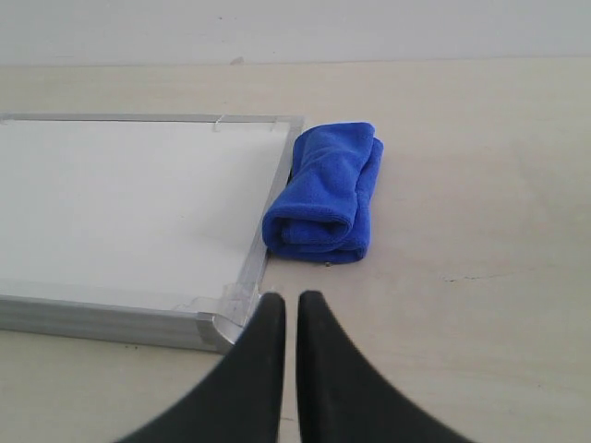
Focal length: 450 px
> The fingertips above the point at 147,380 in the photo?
Yes.
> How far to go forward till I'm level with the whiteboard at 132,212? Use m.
That'd be 0.298 metres.
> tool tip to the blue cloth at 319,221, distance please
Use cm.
21.3 centimetres from the fingertips.
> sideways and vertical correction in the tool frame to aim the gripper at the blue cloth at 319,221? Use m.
It's 0.021 metres right and 0.056 metres down.
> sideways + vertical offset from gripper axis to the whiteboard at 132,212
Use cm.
Move the gripper 14.8 centimetres left and 8.6 centimetres down.
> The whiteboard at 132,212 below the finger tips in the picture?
No.
